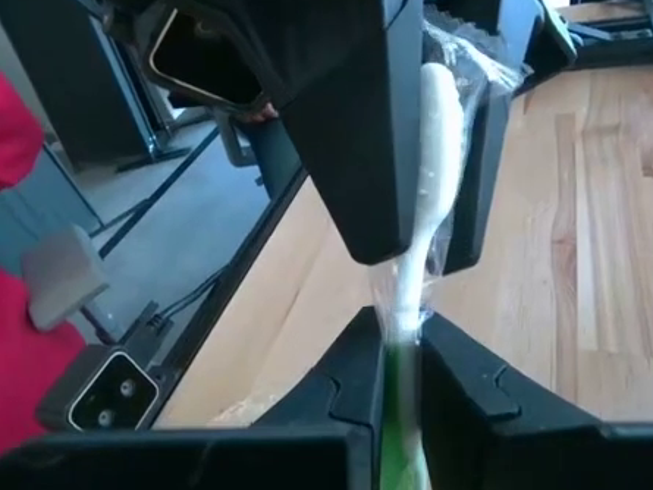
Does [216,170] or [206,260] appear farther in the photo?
[216,170]

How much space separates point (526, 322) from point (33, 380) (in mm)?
526

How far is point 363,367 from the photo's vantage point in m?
0.074

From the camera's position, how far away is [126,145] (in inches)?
99.14

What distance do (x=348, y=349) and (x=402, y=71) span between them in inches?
1.94

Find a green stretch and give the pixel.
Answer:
(392, 404)

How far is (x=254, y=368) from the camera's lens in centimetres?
29.0

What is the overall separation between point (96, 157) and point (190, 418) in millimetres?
2668

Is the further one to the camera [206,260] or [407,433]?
[206,260]

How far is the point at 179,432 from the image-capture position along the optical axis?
1.43 inches

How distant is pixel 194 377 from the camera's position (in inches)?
11.73

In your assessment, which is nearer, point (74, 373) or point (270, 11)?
point (270, 11)

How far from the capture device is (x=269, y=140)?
1.100 m

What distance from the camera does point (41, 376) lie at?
0.553m

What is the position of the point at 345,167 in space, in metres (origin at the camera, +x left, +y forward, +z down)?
(-0.004, 0.089, -0.014)

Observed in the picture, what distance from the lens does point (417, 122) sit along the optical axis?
3.35 inches

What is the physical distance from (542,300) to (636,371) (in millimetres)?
61

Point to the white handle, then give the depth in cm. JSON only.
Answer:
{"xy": [432, 140], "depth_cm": 9.0}

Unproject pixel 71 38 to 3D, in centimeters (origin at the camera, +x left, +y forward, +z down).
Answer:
(116.7, 222.8, -94.5)
